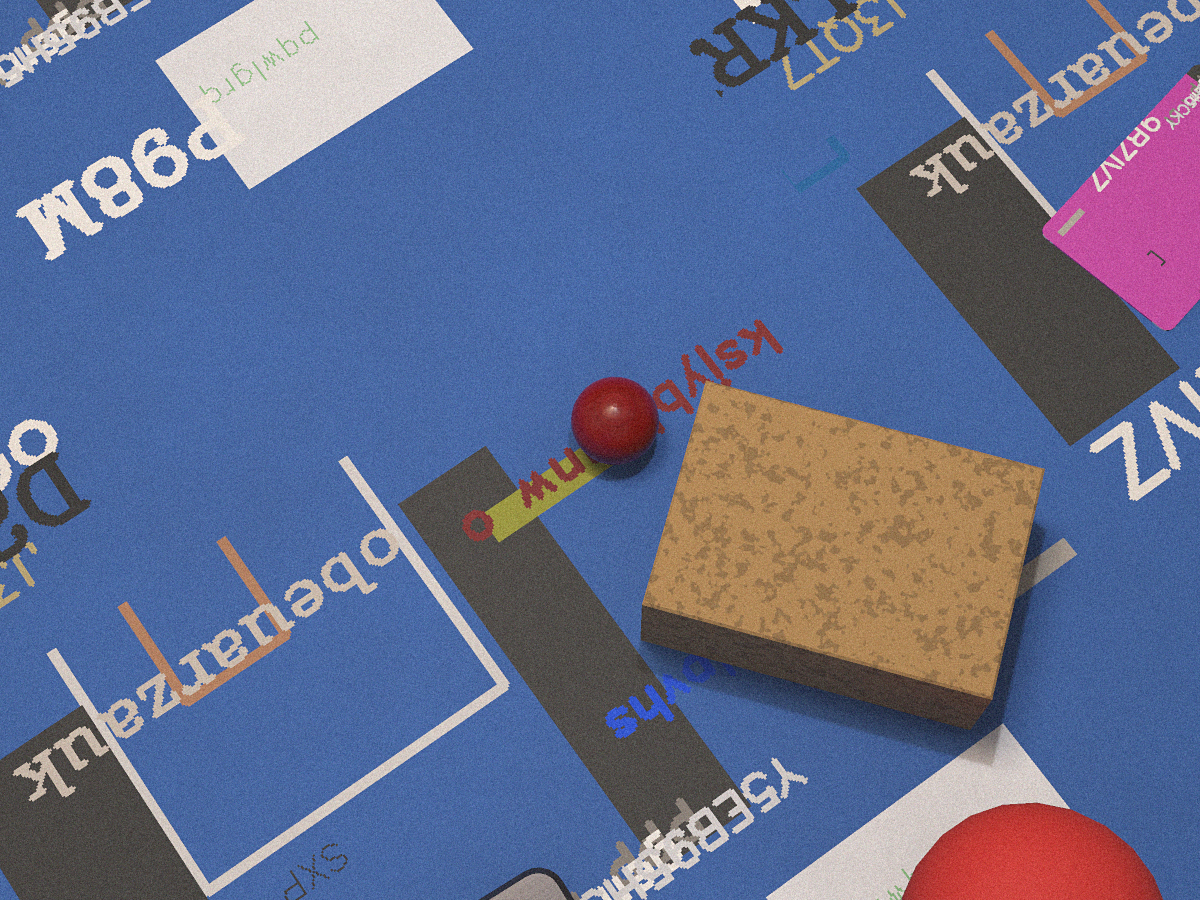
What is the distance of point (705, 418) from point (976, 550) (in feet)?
0.293

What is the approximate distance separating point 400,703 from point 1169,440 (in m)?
0.258

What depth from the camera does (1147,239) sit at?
0.731m

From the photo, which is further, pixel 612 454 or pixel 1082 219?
pixel 1082 219

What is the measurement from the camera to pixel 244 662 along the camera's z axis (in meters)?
0.687

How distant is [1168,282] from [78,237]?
360 millimetres

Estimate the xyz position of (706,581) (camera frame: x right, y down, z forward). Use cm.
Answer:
(3.1, 3.9, 64.9)

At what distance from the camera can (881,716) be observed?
68.0 cm

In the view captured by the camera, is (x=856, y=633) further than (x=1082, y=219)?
No

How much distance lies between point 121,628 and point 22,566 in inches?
1.51

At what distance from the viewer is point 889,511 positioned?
65.6 cm

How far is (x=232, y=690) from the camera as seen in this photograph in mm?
684

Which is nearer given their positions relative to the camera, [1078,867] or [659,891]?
[1078,867]

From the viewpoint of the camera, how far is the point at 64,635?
0.691 meters

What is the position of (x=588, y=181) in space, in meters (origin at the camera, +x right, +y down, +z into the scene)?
(-0.004, -0.090, 0.740)

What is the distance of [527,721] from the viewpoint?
681mm

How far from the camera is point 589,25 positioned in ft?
2.492

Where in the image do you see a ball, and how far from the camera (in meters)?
[615, 420], 0.684 meters
